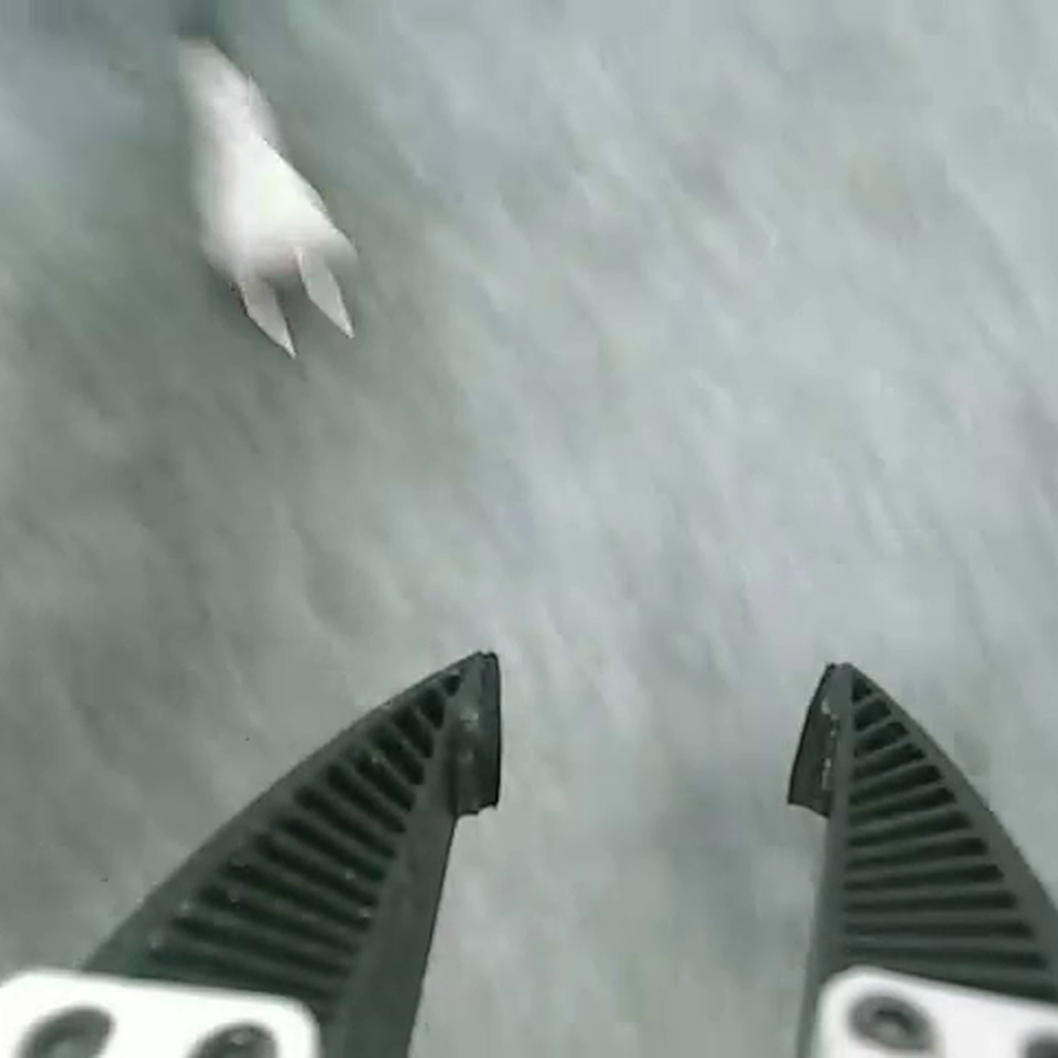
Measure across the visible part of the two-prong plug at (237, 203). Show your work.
Real span ≈ 2.4 cm
Endpoints: (201, 226), (295, 169)
Span in the image = √((295 - 201)² + (226 - 169)²) = 110 px
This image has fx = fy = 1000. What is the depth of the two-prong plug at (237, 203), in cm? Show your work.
Depth = focal length · real span / span in the image = 1000 · 2.4 / 110 = 21.8 cm
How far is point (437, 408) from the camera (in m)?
0.22
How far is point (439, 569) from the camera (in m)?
0.21
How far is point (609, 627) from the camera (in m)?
0.21
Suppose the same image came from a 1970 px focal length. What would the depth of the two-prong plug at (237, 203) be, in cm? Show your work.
Depth = focal length · real span / span in the image = 1970 · 2.4 / 110 = 43.0 cm
